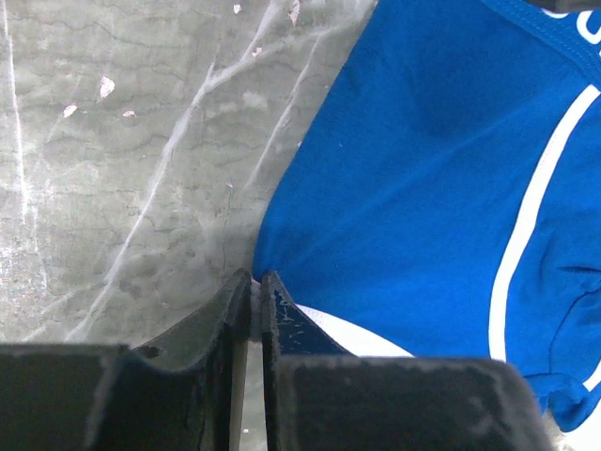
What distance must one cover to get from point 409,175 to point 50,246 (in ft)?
0.440

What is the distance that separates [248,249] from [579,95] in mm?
165

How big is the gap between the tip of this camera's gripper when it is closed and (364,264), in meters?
0.047

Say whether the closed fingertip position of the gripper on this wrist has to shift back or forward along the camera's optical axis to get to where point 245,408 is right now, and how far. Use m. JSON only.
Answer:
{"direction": "forward", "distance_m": 0.022}

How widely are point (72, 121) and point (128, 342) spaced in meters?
0.079

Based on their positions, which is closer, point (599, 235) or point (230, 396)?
point (230, 396)

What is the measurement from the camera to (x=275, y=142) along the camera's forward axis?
5.78 inches

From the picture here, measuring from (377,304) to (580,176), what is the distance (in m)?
0.119

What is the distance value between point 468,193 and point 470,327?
66 millimetres

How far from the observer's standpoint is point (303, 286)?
0.160 m

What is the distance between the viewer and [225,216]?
0.146 metres

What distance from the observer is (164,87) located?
12.8 centimetres

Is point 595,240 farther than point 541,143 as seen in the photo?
Yes

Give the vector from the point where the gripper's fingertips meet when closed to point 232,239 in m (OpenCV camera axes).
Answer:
(-0.009, -0.013, 0.001)

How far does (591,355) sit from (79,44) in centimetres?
29.0

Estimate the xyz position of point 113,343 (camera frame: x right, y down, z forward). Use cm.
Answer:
(-6.8, 4.3, 14.2)

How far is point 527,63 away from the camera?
0.571ft

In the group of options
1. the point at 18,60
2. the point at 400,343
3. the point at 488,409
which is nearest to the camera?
the point at 488,409

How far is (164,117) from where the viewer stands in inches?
5.14

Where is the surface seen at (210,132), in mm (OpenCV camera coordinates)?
(-31, -32, 137)

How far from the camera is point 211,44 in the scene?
0.429 feet

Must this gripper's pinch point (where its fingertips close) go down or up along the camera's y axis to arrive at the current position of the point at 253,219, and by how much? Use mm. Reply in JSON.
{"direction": "up", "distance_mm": 21}

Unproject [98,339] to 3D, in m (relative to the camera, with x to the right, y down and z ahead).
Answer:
(-0.073, 0.041, 0.140)

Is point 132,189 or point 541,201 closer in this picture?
point 132,189

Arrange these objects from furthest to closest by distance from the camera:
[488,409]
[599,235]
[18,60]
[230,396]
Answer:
[599,235] > [18,60] > [230,396] > [488,409]

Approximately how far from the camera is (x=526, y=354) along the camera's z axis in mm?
218

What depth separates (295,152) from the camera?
151mm
